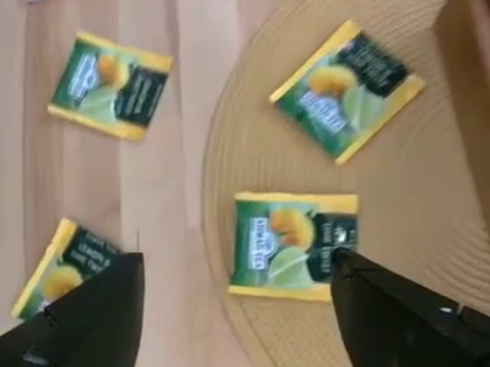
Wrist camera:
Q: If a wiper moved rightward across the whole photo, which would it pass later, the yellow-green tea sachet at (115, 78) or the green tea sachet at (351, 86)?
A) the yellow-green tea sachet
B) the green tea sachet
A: B
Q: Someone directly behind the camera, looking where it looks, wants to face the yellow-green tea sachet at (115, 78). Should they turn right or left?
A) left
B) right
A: A
